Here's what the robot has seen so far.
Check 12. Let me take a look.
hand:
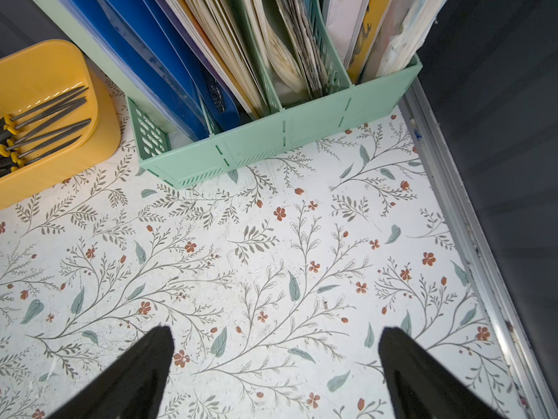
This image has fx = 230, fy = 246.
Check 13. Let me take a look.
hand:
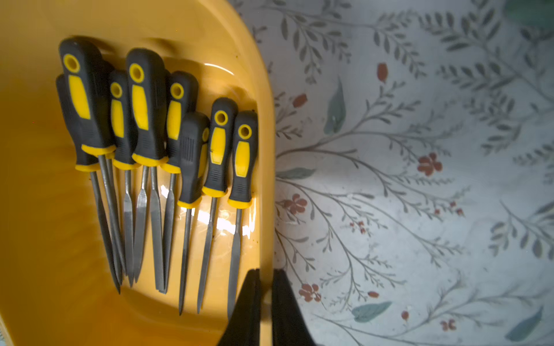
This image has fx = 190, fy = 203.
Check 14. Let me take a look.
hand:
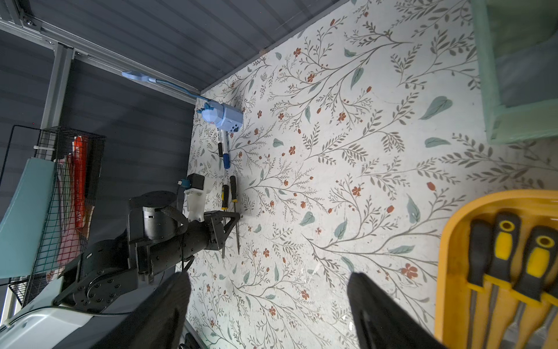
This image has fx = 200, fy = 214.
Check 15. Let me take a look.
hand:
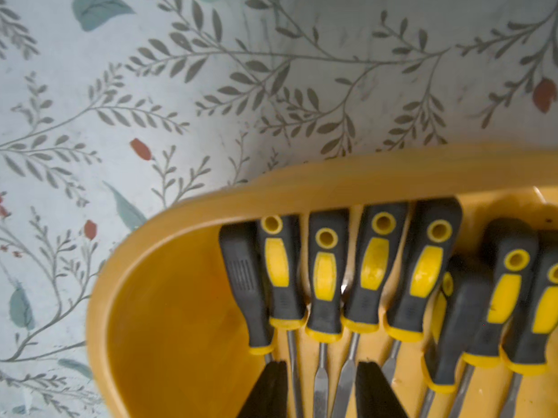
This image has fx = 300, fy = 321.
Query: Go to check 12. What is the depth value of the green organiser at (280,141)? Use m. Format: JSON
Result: {"estimate_m": 0.315}
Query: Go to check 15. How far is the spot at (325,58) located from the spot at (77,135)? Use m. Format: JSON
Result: {"estimate_m": 0.110}
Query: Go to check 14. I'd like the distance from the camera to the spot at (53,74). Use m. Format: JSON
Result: {"estimate_m": 0.509}
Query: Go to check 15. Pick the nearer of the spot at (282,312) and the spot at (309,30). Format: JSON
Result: {"estimate": "spot at (309,30)"}
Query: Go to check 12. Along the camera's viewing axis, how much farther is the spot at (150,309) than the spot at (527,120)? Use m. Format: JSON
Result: {"estimate_m": 0.087}
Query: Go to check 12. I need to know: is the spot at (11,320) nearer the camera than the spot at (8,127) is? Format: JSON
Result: {"estimate": true}
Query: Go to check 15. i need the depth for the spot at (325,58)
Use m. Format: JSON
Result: {"estimate_m": 0.108}
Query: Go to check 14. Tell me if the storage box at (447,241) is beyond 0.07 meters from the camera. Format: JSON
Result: {"estimate": true}
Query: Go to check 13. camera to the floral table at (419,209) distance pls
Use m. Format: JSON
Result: {"estimate_m": 0.135}
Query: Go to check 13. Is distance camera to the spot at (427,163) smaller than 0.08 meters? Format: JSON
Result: {"estimate": false}
